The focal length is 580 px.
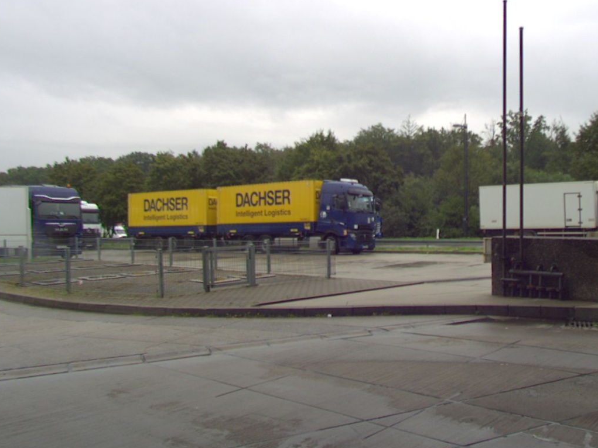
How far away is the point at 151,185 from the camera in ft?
221

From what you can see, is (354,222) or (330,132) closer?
(354,222)

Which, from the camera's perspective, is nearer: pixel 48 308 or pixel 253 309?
pixel 253 309

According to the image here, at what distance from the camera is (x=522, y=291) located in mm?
9881

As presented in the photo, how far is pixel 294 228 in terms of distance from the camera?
32.8 m

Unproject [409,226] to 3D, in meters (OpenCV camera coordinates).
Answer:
(10.11, 0.25, 52.96)

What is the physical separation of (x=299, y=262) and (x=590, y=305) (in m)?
6.71

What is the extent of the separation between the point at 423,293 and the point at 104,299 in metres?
6.19

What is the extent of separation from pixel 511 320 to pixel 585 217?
2844cm

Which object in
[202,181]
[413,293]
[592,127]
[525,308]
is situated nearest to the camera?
[525,308]

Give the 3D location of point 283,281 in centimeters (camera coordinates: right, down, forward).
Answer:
(-36, 132, 1411)

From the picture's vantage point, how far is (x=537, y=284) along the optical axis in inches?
385

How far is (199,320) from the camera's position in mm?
9972

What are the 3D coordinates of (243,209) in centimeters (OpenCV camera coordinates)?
(-319, -87, 3534)

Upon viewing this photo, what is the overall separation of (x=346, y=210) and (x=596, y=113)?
2482 cm

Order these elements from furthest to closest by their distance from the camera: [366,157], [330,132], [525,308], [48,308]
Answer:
[330,132] → [366,157] → [48,308] → [525,308]

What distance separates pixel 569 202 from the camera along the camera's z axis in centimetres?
3415

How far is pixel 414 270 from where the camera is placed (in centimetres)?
1971

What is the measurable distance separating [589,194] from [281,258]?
27.0 meters

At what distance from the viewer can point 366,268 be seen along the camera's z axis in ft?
69.3

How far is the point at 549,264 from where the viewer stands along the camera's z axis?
9645 millimetres

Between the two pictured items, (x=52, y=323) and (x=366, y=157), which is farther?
(x=366, y=157)

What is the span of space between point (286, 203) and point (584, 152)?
80.9 feet
